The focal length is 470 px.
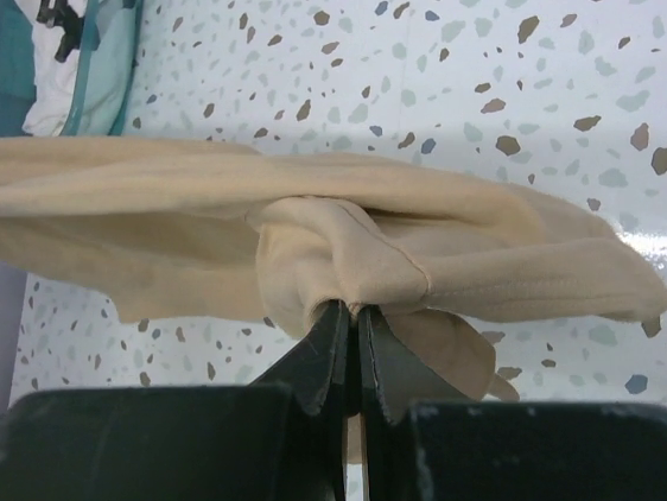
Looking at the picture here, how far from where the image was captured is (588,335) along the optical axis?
34.2 centimetres

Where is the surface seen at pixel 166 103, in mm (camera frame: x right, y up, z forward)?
(-214, 189, 610)

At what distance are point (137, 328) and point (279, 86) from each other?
0.344 metres

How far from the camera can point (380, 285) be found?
0.450 ft

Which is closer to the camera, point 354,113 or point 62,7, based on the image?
point 354,113

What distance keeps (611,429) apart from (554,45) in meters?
0.423

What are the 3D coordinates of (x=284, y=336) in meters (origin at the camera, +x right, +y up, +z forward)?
(-0.050, -0.088, 0.482)

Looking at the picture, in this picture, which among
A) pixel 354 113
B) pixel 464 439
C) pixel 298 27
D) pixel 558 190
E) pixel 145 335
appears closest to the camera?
pixel 464 439

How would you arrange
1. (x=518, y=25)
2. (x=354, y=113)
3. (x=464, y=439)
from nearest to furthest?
(x=464, y=439) < (x=518, y=25) < (x=354, y=113)

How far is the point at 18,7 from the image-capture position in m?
0.712

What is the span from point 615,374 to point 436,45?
1.046 feet

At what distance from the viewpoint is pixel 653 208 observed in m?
0.329

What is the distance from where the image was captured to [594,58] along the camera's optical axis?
1.175ft

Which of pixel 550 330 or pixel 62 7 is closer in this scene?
pixel 550 330

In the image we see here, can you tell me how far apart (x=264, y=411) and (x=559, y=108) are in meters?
0.404

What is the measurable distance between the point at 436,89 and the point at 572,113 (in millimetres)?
121

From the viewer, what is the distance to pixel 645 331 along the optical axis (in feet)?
1.063

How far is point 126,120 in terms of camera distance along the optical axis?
25.50 inches

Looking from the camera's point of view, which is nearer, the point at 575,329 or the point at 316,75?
the point at 575,329

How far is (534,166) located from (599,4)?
13.9cm

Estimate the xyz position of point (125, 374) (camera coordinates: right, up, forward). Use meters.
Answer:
(-0.261, -0.156, 0.598)

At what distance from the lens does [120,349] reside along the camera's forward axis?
0.607 m

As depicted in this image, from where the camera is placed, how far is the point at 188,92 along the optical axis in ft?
1.939
